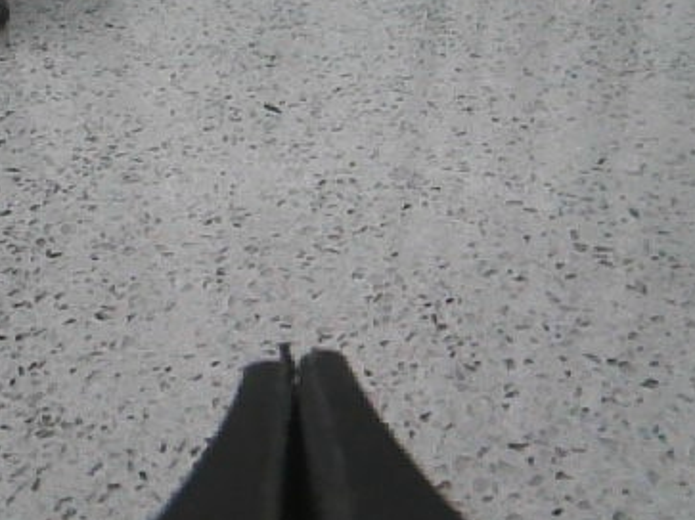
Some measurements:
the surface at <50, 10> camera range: 31.3 cm
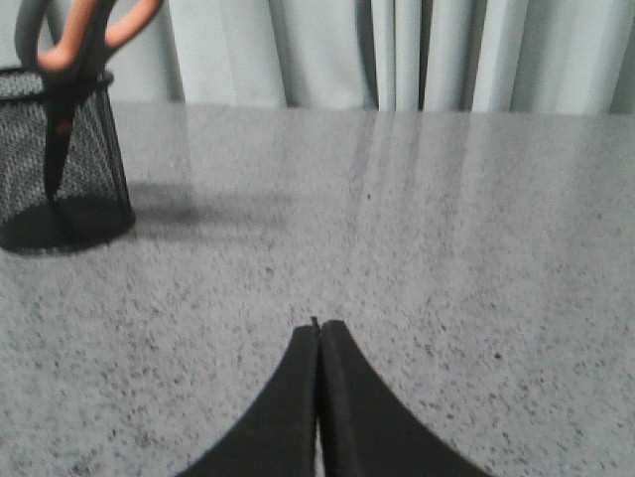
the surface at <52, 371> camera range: 20.7 cm
